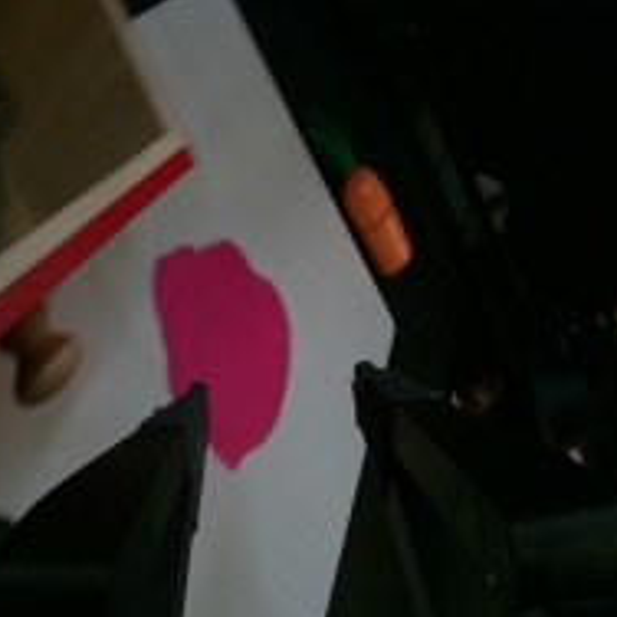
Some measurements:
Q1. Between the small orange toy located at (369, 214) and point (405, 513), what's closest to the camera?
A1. Point (405, 513), I think.

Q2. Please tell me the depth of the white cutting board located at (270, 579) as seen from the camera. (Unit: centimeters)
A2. 23.2 cm or so.

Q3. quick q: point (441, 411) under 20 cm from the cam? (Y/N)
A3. Y

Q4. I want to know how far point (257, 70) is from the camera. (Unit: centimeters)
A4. Around 29.6 cm.

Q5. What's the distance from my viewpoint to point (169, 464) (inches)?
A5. Estimated at 3.9 in.

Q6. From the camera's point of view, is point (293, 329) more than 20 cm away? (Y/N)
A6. Y

